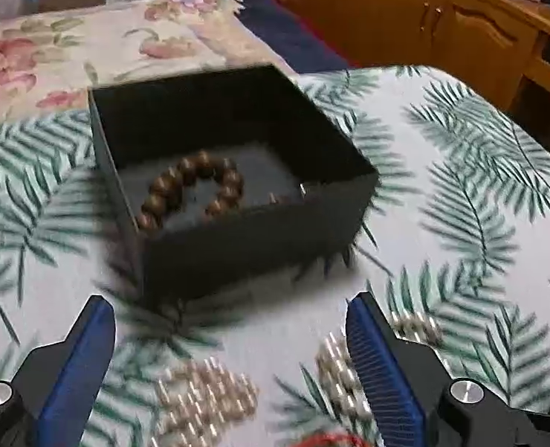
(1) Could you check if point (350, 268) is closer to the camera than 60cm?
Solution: yes
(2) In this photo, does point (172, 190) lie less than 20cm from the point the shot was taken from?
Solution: no
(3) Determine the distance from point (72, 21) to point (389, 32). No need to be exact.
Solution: 110cm
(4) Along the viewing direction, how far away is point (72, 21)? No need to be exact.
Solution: It's 110cm away.
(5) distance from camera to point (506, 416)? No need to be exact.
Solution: That's 7cm.
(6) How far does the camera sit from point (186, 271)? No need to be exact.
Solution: 21cm from the camera.
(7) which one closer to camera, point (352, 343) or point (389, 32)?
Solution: Point (352, 343), it seems.
